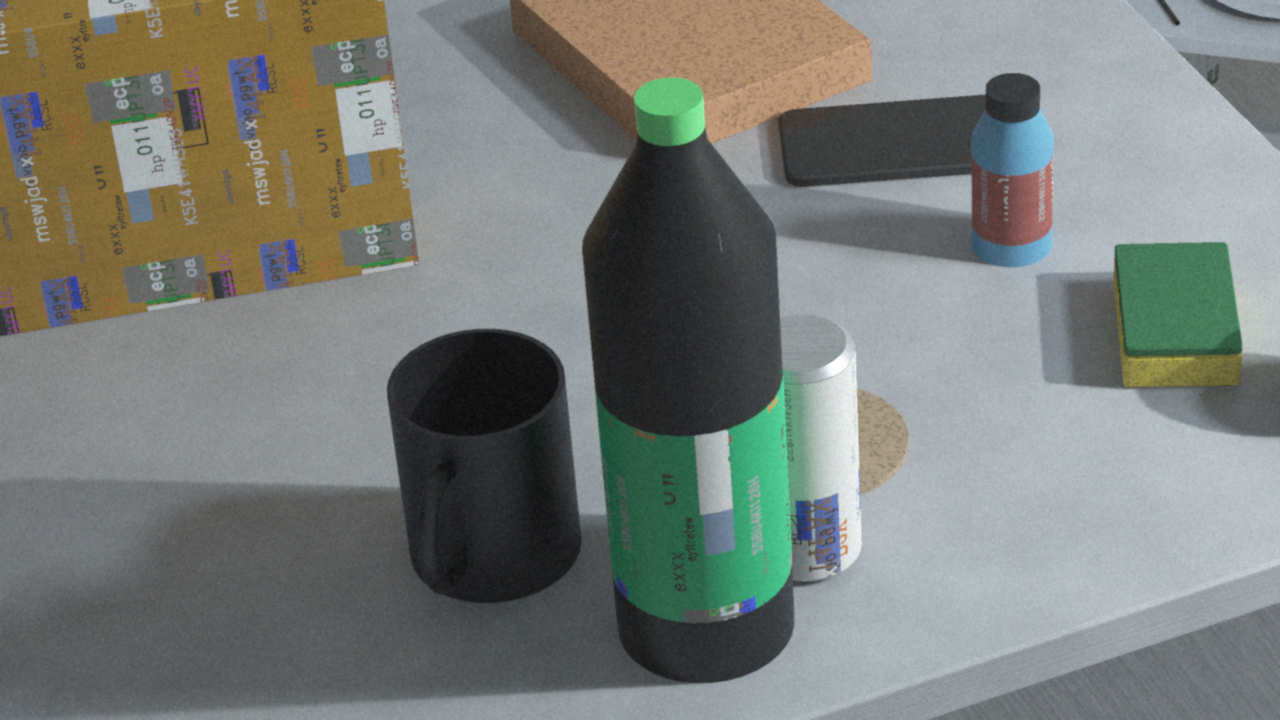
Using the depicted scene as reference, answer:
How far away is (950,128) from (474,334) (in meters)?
0.412

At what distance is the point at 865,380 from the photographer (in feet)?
5.751

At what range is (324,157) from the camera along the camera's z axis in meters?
1.806

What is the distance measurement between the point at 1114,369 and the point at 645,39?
0.398 m

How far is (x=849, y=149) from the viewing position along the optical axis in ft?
6.274

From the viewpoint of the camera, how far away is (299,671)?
5.253 ft

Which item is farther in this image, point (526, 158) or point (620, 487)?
point (526, 158)

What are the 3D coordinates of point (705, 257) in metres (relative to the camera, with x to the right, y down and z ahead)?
(0.029, -0.045, 1.431)

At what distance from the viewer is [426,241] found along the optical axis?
1.881 m

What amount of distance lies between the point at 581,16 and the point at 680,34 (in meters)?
0.067

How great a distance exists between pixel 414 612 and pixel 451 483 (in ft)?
0.270

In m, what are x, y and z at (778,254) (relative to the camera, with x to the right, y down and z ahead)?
(0.079, -0.060, 1.848)

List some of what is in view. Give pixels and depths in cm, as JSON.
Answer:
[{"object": "mug", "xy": [486, 486], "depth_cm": 158.5}, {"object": "sponge", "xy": [1177, 315], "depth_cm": 173.5}]

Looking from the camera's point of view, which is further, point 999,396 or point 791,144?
point 791,144

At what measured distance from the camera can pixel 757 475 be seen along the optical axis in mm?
1509

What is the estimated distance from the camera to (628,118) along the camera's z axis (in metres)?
1.945

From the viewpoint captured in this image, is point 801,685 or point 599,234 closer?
point 599,234

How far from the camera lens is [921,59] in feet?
6.557
